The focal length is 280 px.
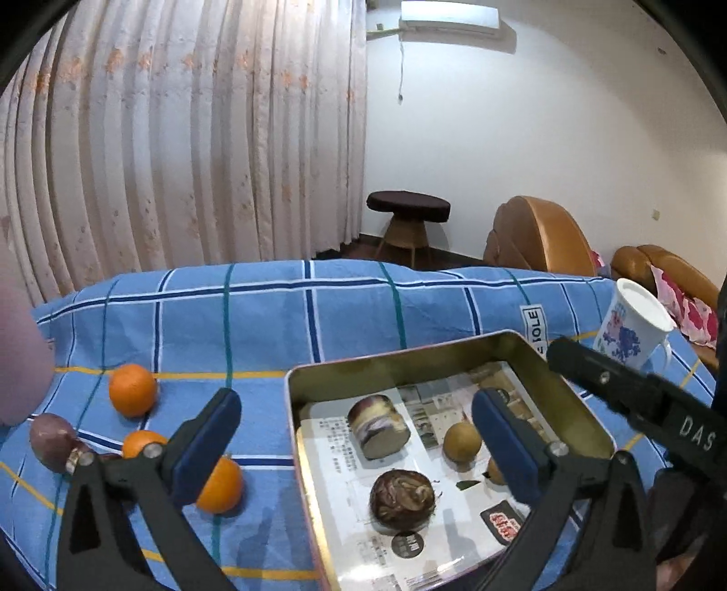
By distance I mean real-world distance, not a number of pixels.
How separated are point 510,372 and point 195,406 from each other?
0.279m

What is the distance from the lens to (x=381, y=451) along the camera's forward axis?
16.4cm

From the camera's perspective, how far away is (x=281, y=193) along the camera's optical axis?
140.9 centimetres

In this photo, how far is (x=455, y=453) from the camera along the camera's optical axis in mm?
159

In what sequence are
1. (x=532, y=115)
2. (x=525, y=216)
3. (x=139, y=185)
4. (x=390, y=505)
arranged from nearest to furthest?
(x=390, y=505)
(x=139, y=185)
(x=525, y=216)
(x=532, y=115)

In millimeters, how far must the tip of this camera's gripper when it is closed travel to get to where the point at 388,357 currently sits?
67

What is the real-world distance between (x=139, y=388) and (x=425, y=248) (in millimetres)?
2078

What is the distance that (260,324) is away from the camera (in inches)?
9.20

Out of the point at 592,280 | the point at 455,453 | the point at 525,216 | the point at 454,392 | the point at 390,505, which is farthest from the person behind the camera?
the point at 525,216

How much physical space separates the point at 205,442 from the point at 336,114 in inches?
81.27

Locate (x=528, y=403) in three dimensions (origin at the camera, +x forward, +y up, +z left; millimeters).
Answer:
(203, -82, -154)

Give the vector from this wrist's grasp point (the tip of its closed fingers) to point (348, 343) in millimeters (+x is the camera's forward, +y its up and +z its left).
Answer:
(108, 7, 6)

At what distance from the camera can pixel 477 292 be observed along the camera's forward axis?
0.861ft

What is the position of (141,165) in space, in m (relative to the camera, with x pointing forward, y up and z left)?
(0.655, 0.508, 0.750)

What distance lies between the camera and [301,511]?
13.5 cm

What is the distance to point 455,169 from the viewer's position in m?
2.008

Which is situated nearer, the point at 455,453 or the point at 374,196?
the point at 455,453

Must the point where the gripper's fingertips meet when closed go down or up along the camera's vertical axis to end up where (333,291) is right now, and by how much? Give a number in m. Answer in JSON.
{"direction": "up", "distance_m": 0.052}

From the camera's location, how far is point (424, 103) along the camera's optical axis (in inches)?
70.03

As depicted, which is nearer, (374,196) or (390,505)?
(390,505)

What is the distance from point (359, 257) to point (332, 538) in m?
2.118

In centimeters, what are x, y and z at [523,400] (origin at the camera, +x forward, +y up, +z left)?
(20.6, -8.0, -14.9)

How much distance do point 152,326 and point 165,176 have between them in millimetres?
931

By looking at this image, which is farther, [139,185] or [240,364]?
[139,185]

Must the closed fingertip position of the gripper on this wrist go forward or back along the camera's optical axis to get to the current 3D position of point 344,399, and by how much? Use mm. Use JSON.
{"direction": "forward", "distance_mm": 79}

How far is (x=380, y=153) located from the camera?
2.126 m

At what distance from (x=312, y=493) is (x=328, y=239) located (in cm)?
203.6
